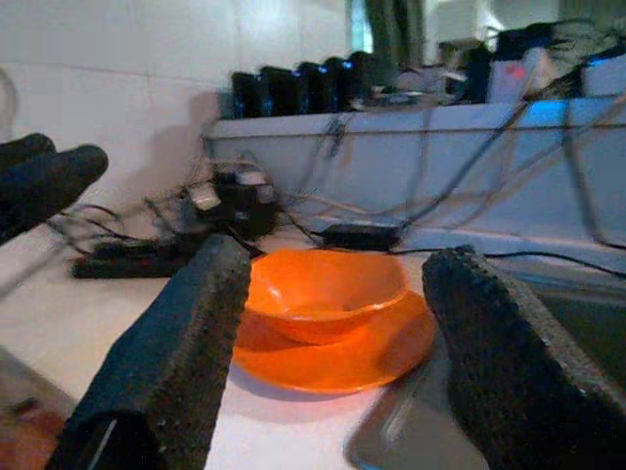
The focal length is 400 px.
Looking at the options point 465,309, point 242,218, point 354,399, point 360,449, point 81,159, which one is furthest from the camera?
point 242,218

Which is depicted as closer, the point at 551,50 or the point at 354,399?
the point at 354,399

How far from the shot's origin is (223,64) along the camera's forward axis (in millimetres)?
944

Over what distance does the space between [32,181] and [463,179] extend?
566mm

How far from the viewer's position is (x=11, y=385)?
17.74 inches

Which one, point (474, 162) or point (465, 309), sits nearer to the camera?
point (465, 309)

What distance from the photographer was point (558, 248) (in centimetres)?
56.7

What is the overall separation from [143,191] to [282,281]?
48.4cm

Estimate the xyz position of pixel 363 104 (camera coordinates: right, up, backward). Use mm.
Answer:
(82, 205, -640)

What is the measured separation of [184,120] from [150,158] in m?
0.121

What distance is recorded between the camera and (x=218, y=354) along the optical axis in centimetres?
7.7

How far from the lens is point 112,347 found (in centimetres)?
6.6

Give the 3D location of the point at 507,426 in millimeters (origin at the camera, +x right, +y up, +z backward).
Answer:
(35, -35, -69)

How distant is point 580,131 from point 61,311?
2.424 ft

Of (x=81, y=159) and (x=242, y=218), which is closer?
(x=81, y=159)

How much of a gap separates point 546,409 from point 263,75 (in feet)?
2.825

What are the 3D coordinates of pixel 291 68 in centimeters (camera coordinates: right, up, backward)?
(-6.1, 46.6, -113.0)

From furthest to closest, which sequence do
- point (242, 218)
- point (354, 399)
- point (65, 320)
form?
point (242, 218)
point (65, 320)
point (354, 399)

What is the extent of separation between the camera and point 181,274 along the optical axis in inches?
3.31

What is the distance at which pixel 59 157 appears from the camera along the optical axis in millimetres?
216

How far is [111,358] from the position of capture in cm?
6.2

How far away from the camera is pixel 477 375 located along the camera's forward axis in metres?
0.079

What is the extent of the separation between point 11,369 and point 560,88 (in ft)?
2.515
